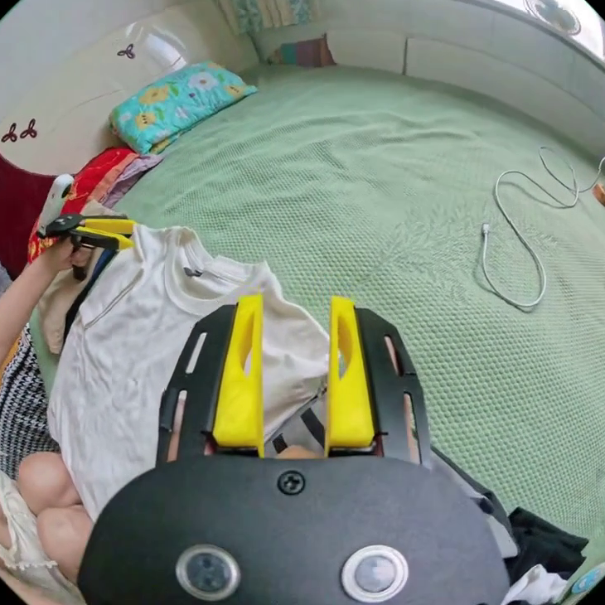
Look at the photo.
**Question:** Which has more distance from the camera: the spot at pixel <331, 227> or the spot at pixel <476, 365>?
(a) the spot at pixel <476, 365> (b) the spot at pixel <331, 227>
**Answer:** b

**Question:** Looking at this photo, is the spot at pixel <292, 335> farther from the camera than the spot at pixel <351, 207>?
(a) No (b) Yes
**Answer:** a

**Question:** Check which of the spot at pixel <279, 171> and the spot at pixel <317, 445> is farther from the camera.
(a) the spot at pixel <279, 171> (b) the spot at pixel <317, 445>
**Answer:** a

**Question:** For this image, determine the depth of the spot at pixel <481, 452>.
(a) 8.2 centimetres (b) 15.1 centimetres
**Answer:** b

